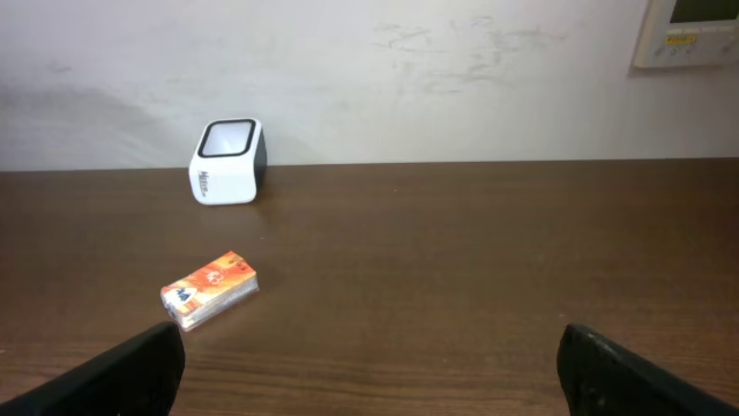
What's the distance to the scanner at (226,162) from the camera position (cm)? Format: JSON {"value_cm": 50.9}
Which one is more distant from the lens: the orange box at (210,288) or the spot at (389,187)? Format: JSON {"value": "spot at (389,187)"}
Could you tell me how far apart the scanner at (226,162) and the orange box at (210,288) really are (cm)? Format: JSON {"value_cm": 22.4}
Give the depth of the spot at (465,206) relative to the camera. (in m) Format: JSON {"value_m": 0.494}
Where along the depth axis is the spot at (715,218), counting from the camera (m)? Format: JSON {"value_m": 0.440}
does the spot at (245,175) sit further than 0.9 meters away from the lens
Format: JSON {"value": false}
